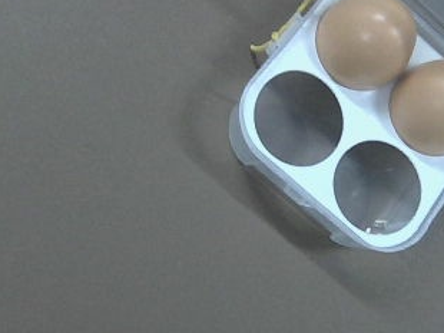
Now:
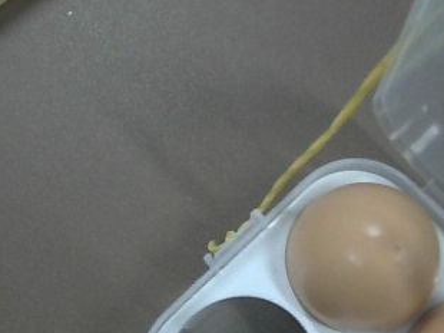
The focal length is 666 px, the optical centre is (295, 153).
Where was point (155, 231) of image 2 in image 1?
[210, 39]
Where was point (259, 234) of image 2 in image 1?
[300, 29]
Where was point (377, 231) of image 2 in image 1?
[380, 17]
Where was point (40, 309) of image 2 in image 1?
[140, 94]
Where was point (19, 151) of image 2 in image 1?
out of view
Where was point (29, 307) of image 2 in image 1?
[132, 93]
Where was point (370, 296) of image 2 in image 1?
[379, 56]
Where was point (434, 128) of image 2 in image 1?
out of view
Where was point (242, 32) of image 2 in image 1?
out of view
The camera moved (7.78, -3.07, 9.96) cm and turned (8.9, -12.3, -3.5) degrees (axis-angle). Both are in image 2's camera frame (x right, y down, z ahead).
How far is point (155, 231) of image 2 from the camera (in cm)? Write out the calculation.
In image 1: (210, 39)
Lens distortion: small
Corrected for the turn = (210, 39) rotated by (-8.9, 12.3, 3.5) degrees = (358, 144)
Disparity in x = 358 - 155 = 203 px
Pixels from centre = 358 - 295 = 63 px
Depth = (focal length * move right - pixels from centre * move ahead) / disparity = (666 * 7.78 - 63 * 9.96) / 203 = (5181.48 - 627.48) / 203 = 4554 / 203 = 22.4 cm
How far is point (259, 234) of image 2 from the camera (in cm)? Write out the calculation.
In image 1: (300, 29)
Lens distortion: small
Corrected for the turn = (300, 29) rotated by (-8.9, 12.3, 3.5) degrees = (449, 137)
Disparity in x = 449 - 259 = 190 px
Pixels from centre = 449 - 295 = 154 px
Depth = (focal length * move right - pixels from centre * move ahead) / disparity = (666 * 7.78 - 154 * 9.96) / 190 = (5181.48 - 1533.84) / 190 = 3647.64 / 190 = 19.2 cm
